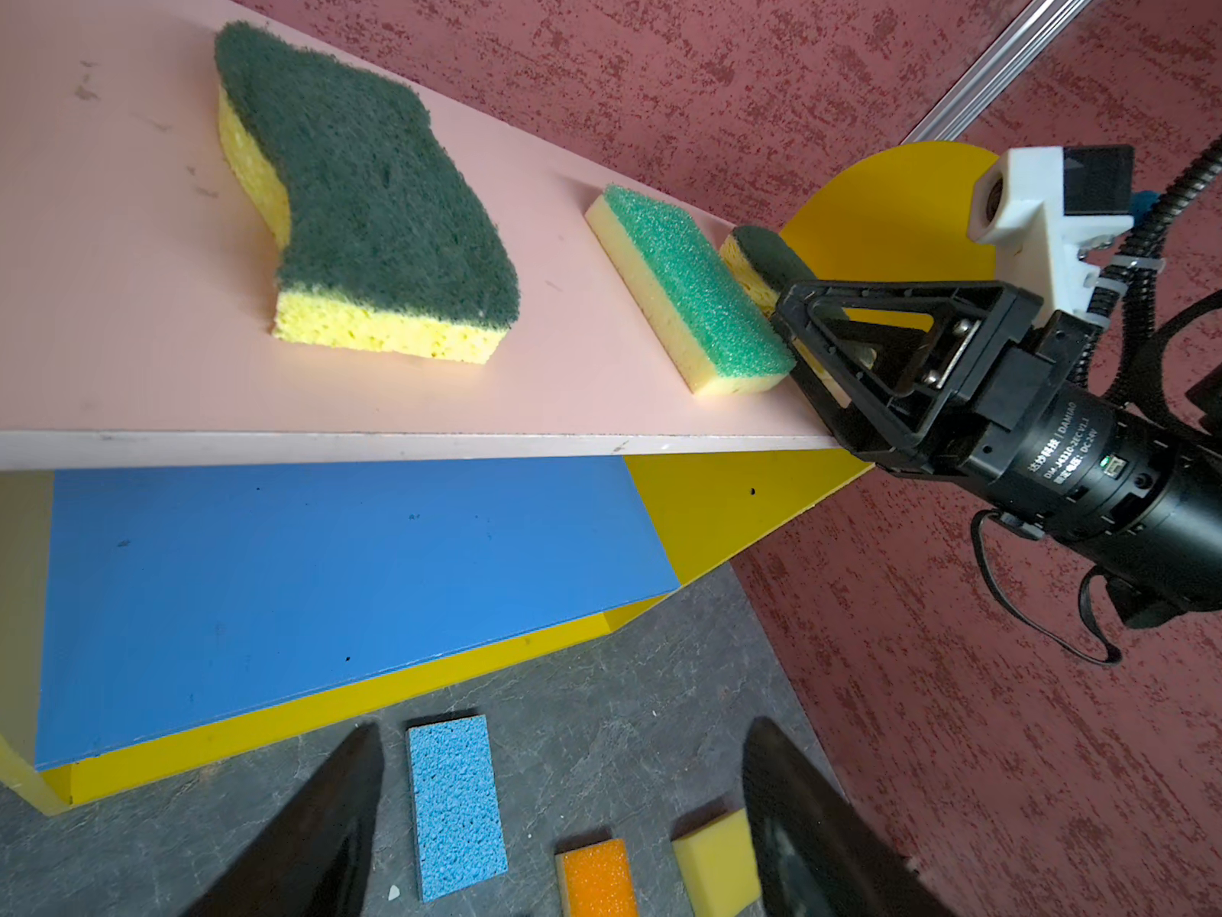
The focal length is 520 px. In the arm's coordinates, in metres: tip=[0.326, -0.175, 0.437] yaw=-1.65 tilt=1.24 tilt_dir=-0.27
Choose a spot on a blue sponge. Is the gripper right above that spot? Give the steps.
Blue sponge: pixel (458, 819)
Spot straight below the gripper: (510, 778)
Offset right in the picture ~ 0.132 m, after correcting for the viewing angle (in raw pixels, the point is left of the landing spot)
Offset up in the picture ~ 0.053 m, after correcting for the viewing angle (in raw pixels, the point is below the landing spot)
Picture right, in the arm's axes = (cos(yaw), sin(yaw)) = (cos(-1.65), sin(-1.65)) = (-0.079, -0.997)
Picture up, in the arm's axes = (-sin(yaw), cos(yaw)) = (0.997, -0.079)
Move = offset right * picture right + offset up * picture up = 0.132 * (-0.079, -0.997) + 0.053 * (0.997, -0.079) = (0.042, -0.136) m
Goal = tip + move = (0.326, -0.175) + (0.042, -0.136) = (0.368, -0.311) m
Length of the move = sqrt(0.042**2 + (-0.136)**2) = 0.142 m
Lined up (within 0.02 m)? 0.142 >= 0.02, so no
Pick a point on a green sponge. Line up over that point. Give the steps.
Green sponge: pixel (397, 275)
Spot straight below the gripper: (510, 778)
Offset right in the picture ~ -0.053 m
Offset up in the picture ~ 0.101 m
Picture right, in the arm's axes = (cos(yaw), sin(yaw)) = (cos(-1.65), sin(-1.65)) = (-0.079, -0.997)
Picture up, in the arm's axes = (-sin(yaw), cos(yaw)) = (0.997, -0.079)
Move = offset right * picture right + offset up * picture up = -0.053 * (-0.079, -0.997) + 0.101 * (0.997, -0.079) = (0.105, 0.045) m
Goal = tip + move = (0.326, -0.175) + (0.105, 0.045) = (0.431, -0.130) m
Length of the move = sqrt(0.105**2 + 0.045**2) = 0.114 m
Lined up to begin with (within 0.02 m)? 0.114 >= 0.02, so no
